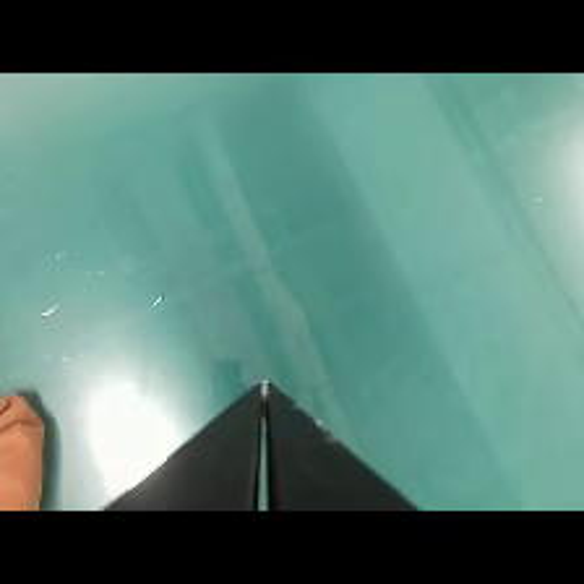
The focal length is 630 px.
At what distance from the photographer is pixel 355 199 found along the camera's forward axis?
44.7 centimetres

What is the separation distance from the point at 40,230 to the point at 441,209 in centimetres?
28.3

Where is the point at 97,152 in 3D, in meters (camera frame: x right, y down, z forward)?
(-0.124, -0.106, 0.444)

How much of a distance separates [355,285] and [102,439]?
0.654ft

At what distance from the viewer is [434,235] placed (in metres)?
0.45

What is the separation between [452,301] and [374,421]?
0.10m

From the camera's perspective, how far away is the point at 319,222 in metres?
0.44

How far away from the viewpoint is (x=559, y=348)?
1.426 feet

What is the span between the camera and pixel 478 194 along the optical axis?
45.1cm

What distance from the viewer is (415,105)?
0.46 metres

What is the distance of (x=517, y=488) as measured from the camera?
419mm

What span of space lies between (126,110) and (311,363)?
224mm

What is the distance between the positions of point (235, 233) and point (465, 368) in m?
0.18

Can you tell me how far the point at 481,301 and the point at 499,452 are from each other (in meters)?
0.10

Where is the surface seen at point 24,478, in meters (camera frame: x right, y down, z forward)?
(-0.151, 0.108, 0.383)

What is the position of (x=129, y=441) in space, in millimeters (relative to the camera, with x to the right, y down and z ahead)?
(-94, 92, 413)

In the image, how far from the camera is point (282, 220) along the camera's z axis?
44.2cm

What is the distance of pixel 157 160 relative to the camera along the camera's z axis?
1.460 feet
